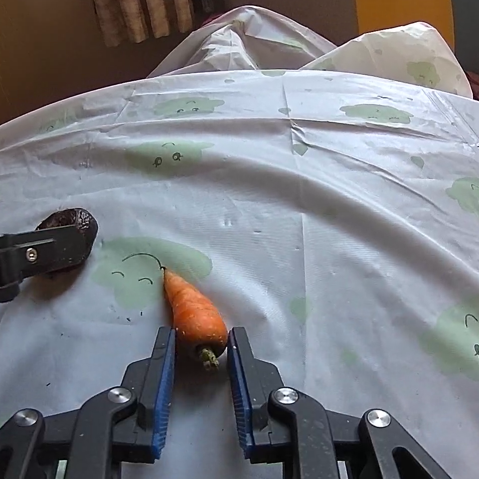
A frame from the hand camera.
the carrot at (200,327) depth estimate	11.5 centimeters
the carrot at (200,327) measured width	1.9 centimeters
